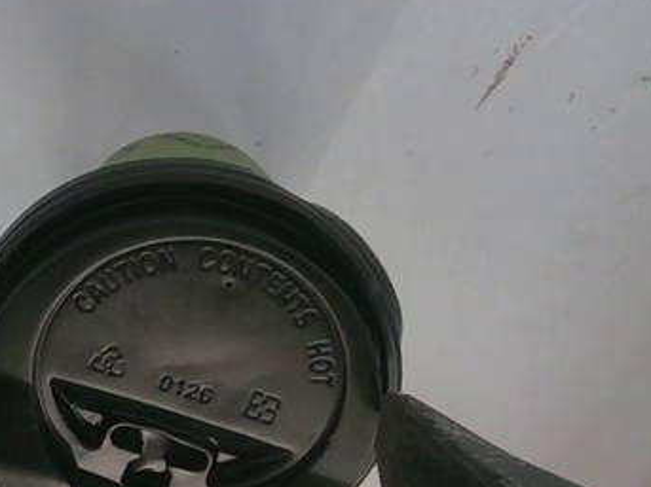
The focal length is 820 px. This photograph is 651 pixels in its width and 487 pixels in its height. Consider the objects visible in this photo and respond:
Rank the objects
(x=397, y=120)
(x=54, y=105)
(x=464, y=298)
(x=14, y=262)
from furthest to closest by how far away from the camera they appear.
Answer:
(x=464, y=298) → (x=397, y=120) → (x=54, y=105) → (x=14, y=262)

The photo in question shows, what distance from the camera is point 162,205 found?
0.14 m

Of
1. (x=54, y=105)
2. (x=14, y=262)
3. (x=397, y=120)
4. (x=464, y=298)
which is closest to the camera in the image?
(x=14, y=262)

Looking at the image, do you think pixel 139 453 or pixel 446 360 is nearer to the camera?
pixel 139 453

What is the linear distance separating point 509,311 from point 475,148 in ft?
0.19

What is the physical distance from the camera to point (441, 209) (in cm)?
27.4

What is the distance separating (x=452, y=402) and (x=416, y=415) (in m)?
0.17

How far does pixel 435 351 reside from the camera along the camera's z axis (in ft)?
0.96

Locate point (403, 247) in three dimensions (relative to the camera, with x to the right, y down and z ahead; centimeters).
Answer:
(2.4, 0.2, 27.7)

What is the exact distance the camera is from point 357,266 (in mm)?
155

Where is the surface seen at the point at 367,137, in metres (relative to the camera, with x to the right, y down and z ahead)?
(0.012, -0.032, 0.262)

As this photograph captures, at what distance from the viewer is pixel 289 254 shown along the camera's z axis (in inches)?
5.79

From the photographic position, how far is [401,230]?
27.4cm

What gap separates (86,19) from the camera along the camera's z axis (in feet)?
0.77

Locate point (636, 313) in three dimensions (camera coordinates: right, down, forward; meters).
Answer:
(0.103, 0.025, 0.299)

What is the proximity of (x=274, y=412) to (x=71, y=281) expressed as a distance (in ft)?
0.15

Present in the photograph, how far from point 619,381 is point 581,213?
6.7 centimetres

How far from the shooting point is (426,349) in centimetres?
29.1

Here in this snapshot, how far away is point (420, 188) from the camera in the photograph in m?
0.27

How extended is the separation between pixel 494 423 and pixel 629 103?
0.12m

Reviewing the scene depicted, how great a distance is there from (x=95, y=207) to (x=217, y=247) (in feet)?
0.07

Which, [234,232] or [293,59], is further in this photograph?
[293,59]

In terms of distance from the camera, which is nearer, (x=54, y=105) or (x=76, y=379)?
(x=76, y=379)
